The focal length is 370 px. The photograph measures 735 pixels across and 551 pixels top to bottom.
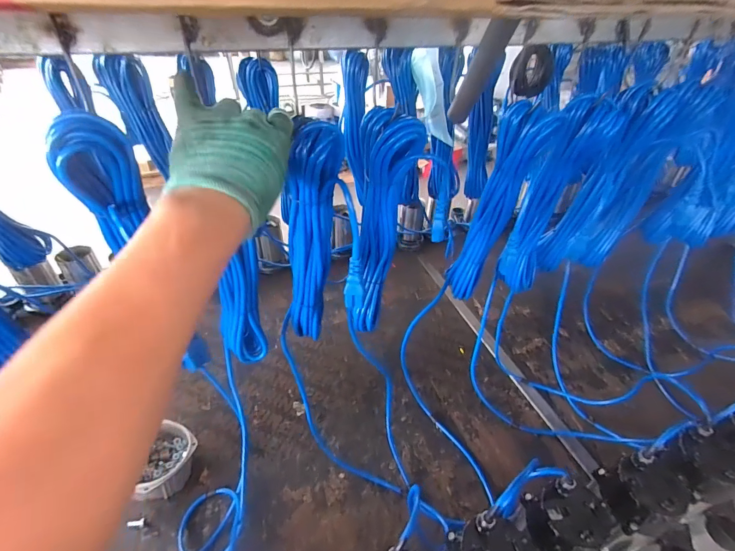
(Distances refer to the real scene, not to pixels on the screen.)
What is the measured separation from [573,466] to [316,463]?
1.754 ft

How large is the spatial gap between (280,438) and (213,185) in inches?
26.75

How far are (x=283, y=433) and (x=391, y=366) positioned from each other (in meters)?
0.309

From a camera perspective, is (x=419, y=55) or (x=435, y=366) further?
(x=435, y=366)

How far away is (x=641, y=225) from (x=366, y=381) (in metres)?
0.767

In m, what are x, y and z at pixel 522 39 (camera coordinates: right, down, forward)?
(0.199, -0.303, 0.474)

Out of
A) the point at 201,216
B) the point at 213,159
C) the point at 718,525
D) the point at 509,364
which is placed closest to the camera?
the point at 201,216

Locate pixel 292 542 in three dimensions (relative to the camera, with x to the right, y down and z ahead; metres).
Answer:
(-0.133, 0.472, 0.653)

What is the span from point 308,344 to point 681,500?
0.802 metres

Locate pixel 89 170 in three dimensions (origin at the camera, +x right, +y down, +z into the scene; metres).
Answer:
(-0.249, -0.094, 0.331)

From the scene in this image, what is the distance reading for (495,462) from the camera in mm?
783

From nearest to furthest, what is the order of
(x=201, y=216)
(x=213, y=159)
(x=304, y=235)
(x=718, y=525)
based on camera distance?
(x=201, y=216)
(x=213, y=159)
(x=304, y=235)
(x=718, y=525)

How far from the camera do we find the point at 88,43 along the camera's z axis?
0.330m

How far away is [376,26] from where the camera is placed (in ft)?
1.319

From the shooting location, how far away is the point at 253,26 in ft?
1.203

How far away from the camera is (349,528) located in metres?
0.688

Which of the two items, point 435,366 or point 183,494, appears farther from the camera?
point 435,366

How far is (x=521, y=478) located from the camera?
0.502 metres

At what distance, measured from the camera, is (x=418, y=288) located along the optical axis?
1.194m

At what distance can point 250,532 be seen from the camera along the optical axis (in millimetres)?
669

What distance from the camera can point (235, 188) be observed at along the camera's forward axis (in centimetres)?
28.5

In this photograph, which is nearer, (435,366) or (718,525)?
(718,525)

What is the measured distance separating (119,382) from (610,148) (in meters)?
0.702
